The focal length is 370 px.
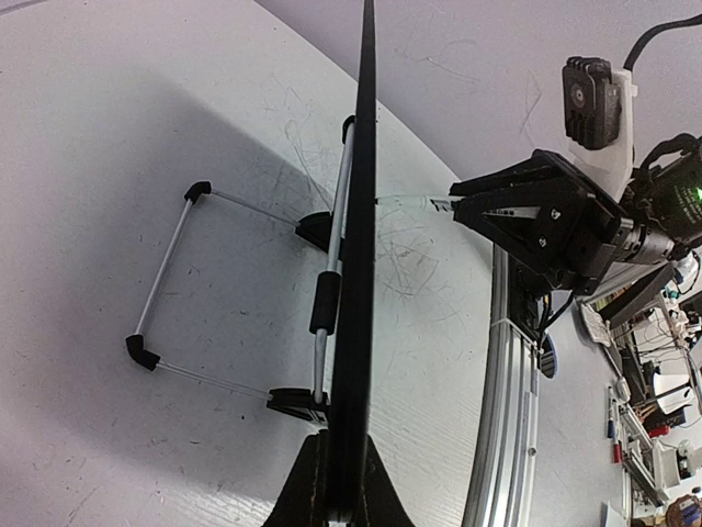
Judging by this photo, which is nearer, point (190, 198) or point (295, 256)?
point (190, 198)

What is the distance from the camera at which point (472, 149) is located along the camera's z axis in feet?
2.095

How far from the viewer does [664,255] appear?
0.739ft

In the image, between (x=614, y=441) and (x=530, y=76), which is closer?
(x=530, y=76)

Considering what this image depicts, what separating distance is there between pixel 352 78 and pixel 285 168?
13.29 inches

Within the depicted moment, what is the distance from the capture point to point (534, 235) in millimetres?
219

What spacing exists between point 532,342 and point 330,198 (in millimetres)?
362

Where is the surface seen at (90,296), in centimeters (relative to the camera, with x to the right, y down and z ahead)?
(-16.3, 2.6, 20.4)

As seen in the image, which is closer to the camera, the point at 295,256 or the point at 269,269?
the point at 269,269

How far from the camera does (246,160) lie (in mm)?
348

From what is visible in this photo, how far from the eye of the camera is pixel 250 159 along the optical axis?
352mm

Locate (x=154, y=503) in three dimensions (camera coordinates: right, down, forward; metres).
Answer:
(-0.110, 0.145, 0.167)

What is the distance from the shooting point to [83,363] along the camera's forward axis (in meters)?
0.183

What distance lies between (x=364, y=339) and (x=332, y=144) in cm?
41.3

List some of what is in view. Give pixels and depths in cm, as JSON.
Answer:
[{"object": "board", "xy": [361, 253], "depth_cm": 7.3}]

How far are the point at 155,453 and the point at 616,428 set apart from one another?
2.719ft

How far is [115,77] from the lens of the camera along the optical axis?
0.295 m

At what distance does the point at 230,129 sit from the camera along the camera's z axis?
35.7 centimetres
